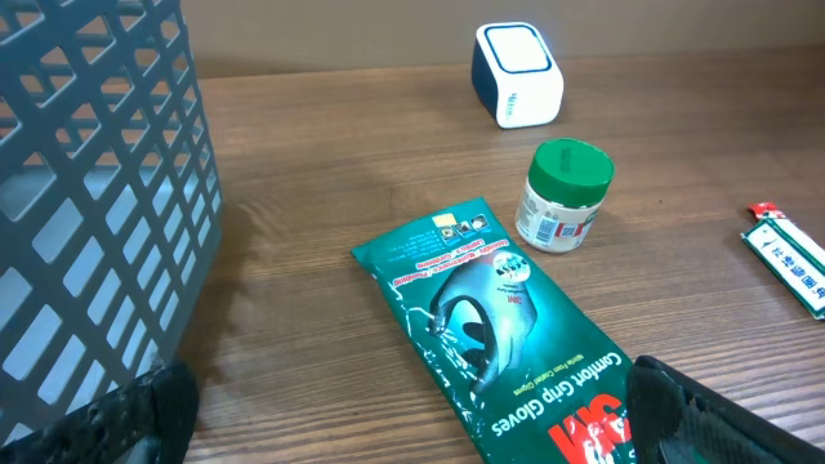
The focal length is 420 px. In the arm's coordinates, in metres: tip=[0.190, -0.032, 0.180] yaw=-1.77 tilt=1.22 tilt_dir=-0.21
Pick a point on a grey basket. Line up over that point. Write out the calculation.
Grey basket: pixel (110, 186)
Spot straight below the gripper: below the image
Gap right in the image ≈ -0.140 m
Gap up in the image ≈ 0.107 m
Image right, in the arm's axes = (cos(yaw), sin(yaw)) = (cos(-1.77), sin(-1.77)) = (-0.198, -0.980)
Image up, in the arm's axes = (-sin(yaw), cos(yaw)) = (0.980, -0.198)
Move = gap right × image right + gap up × image up = -0.140 × (-0.198, -0.980) + 0.107 × (0.980, -0.198) = (0.133, 0.116) m
Target = tip + move = (0.190, -0.032) + (0.133, 0.116) = (0.323, 0.084) m
Distance to move = √(0.133² + 0.116²) = 0.176 m
Lined up to begin with (within 0.02 m)? 0.176 ≥ 0.02, so no
